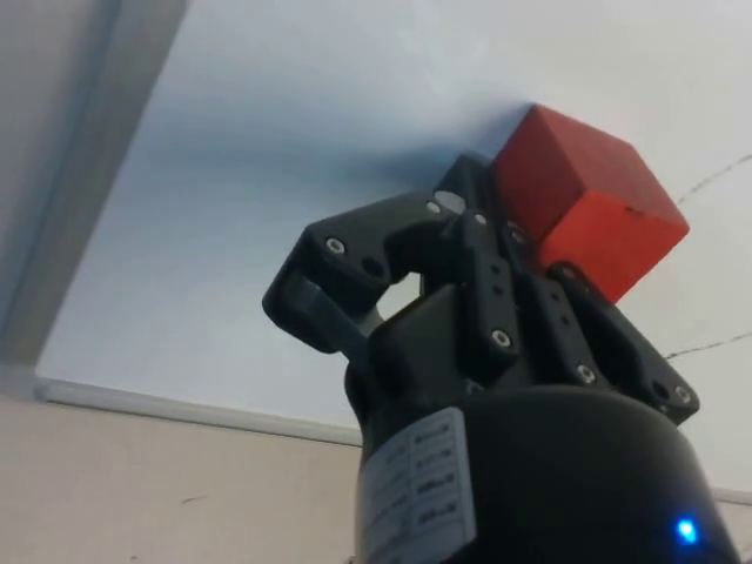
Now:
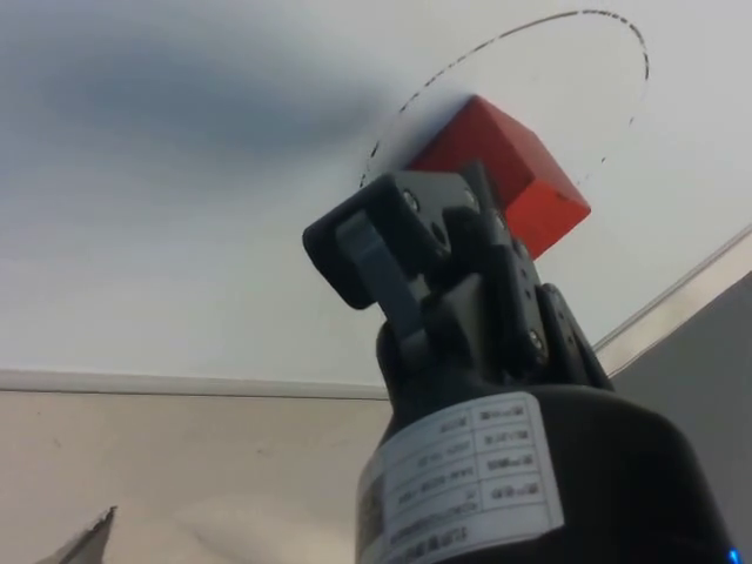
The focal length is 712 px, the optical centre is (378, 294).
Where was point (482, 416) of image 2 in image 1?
moved
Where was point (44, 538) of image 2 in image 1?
out of view
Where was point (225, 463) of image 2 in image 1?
hidden
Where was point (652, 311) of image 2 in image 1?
out of view
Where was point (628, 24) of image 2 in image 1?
out of view
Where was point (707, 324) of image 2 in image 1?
out of view
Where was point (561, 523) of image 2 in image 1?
on the gripper
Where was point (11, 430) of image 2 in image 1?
[299, 468]
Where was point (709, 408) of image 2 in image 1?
out of view
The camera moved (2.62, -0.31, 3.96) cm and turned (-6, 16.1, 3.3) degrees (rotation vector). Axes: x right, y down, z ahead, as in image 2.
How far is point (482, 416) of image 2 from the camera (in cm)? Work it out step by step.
Same point in image 1: it moved, so can't triangulate
Estimated depth ~ 11.1 cm
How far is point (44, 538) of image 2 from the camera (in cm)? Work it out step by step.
Same point in image 1: out of view, so can't triangulate
Estimated depth ~ 47.3 cm
